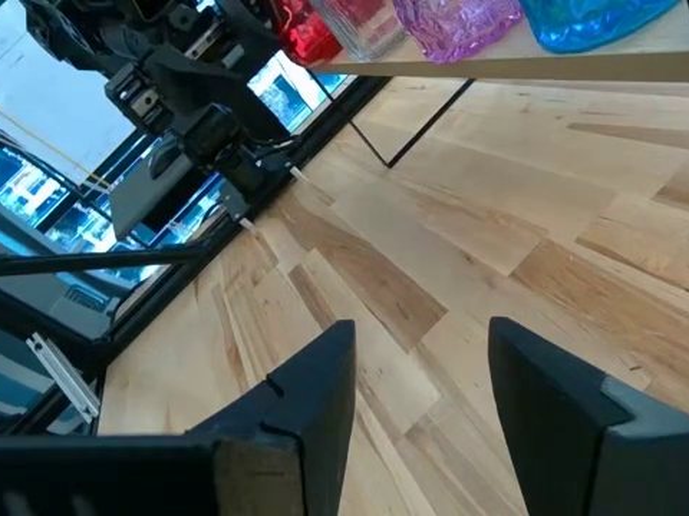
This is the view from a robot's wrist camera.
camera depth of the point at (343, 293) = 43.5 centimetres
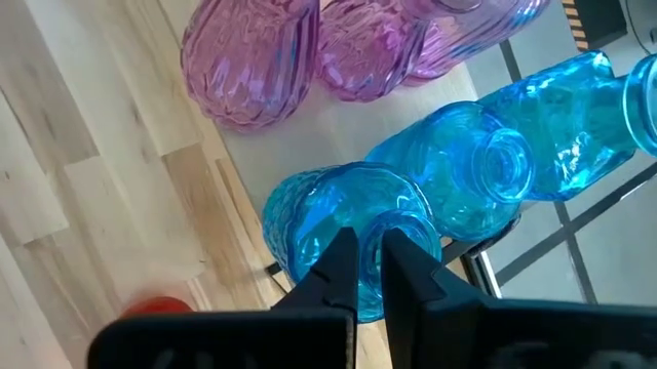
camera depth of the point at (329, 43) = 17.0 centimetres
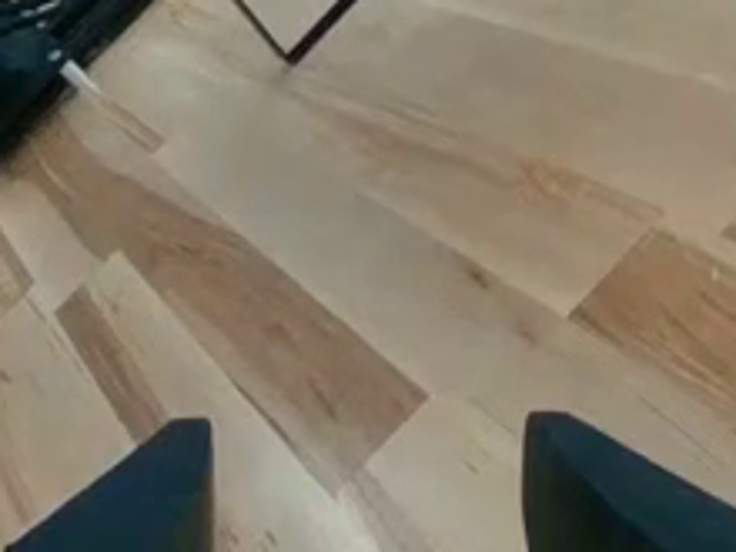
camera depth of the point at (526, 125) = 39.8 centimetres
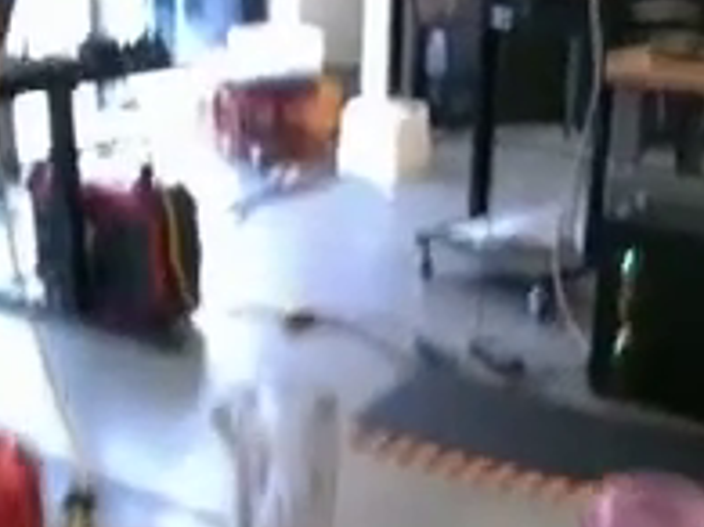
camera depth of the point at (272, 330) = 343.6 centimetres
